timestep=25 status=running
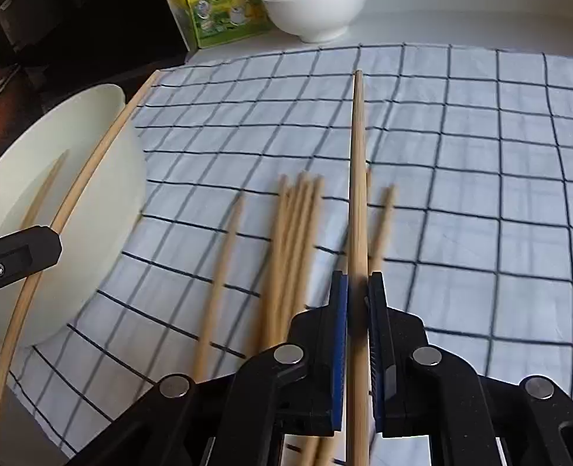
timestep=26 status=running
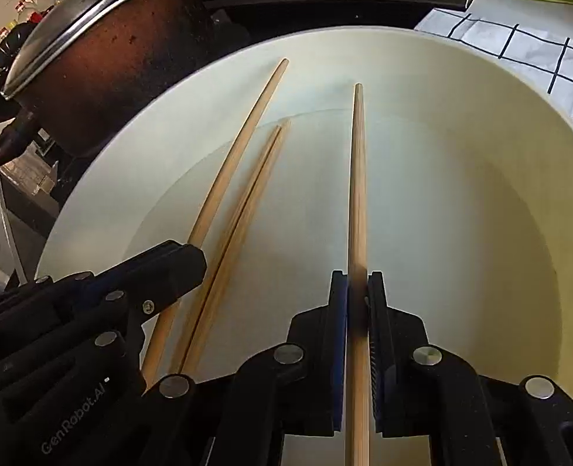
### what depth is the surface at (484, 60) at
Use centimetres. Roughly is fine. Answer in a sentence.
The depth is 12 cm.

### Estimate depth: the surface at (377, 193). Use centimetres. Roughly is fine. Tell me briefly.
About 18 cm.

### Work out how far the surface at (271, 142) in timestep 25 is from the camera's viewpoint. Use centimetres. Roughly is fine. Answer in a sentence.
That's 31 cm.

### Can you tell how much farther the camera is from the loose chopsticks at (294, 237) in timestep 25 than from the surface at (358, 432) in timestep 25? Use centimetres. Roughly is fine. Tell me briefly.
Estimated 13 cm.

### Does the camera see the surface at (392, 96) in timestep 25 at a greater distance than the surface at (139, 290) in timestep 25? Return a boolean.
True

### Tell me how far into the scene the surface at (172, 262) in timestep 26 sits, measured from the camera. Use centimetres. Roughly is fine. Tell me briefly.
14 cm from the camera.

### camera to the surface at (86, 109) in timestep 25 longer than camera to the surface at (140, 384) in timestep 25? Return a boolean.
True

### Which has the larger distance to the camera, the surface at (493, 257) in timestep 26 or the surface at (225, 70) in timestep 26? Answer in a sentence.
That's the surface at (225, 70) in timestep 26.

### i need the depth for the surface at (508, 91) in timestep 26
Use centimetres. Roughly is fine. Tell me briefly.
12 cm, roughly.

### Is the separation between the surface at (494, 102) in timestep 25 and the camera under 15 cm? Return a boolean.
False

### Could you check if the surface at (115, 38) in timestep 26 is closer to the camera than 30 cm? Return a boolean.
True

